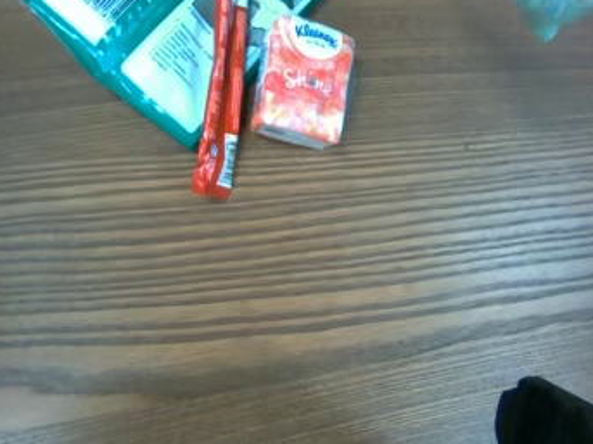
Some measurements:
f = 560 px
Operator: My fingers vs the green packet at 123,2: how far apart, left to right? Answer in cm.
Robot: 7.3 centimetres left
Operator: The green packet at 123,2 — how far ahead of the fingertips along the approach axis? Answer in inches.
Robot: 11.6 inches
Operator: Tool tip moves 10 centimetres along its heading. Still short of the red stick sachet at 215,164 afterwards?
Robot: yes
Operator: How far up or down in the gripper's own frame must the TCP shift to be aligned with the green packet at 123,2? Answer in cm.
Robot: 3.5 centimetres up
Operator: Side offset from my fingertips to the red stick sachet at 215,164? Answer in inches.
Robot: 0.6 inches left
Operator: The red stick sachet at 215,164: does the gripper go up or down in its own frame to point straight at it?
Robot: down
